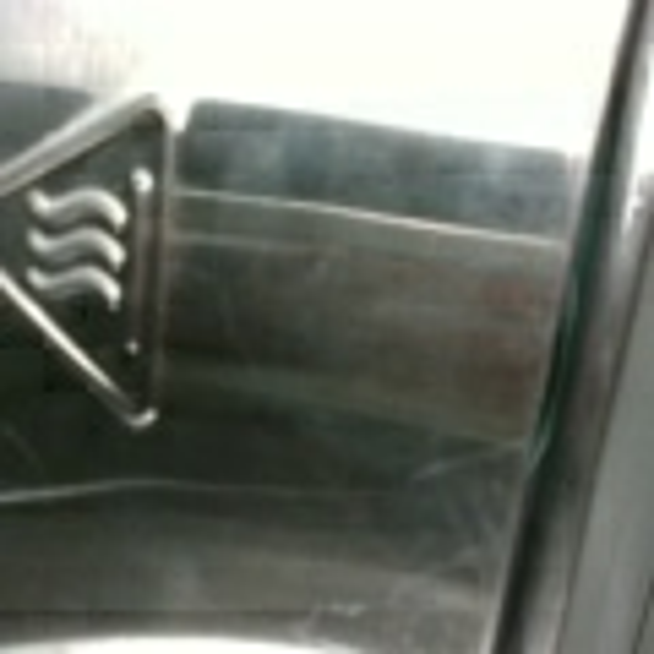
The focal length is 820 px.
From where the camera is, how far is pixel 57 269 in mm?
89

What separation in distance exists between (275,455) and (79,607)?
0.034m

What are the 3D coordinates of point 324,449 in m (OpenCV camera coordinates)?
(-0.003, 0.010, 0.081)

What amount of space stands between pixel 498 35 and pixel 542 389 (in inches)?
1.17

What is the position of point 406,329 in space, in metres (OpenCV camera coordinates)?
(0.005, -0.002, 0.075)

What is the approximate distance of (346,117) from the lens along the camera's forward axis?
73 millimetres

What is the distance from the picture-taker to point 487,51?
0.223 ft

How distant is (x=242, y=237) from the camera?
0.262 feet

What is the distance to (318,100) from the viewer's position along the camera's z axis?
74mm

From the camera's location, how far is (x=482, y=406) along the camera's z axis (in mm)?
74

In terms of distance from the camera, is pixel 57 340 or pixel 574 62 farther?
pixel 57 340

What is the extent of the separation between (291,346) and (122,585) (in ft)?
0.121

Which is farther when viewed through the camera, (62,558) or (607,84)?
(62,558)

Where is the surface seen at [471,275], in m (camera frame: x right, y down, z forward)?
(0.010, -0.007, 0.072)

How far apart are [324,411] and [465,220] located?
0.91 inches

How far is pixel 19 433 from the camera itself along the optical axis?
96mm

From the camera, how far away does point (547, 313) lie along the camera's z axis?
0.230 ft

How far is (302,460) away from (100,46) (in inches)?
1.78

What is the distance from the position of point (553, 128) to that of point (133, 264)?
0.143 feet

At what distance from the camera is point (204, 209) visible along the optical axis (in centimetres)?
8.1
